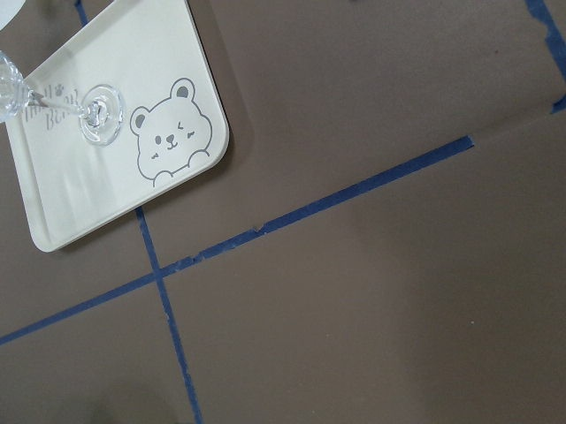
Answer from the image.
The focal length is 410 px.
depth reading for the surface at (103, 232) = 0.472 metres
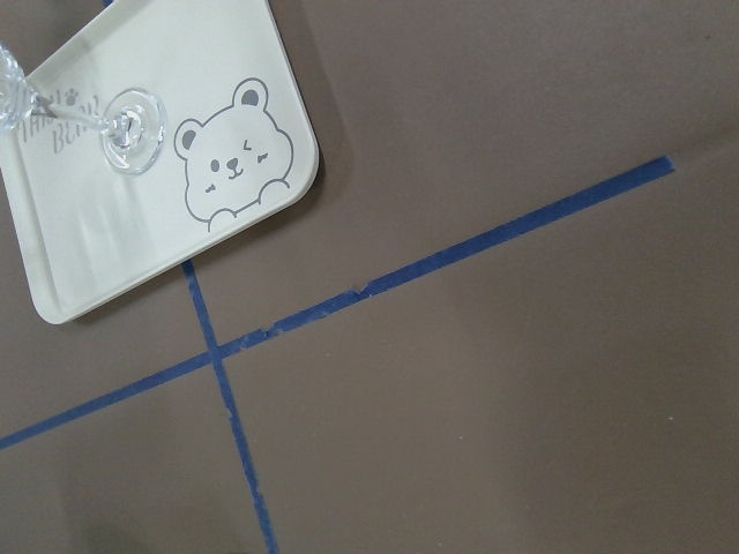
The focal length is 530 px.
depth reading for the surface at (373, 134) = 0.351 metres
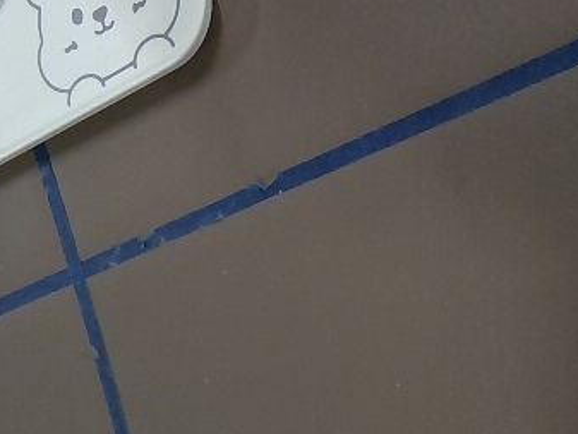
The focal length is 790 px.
depth reading for the surface at (126, 62) = 0.424 metres
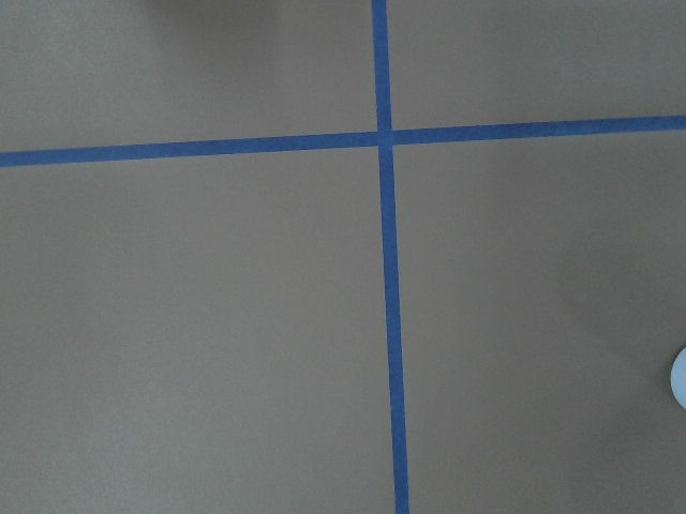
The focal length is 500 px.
depth reading for the surface at (235, 436) = 0.366 metres
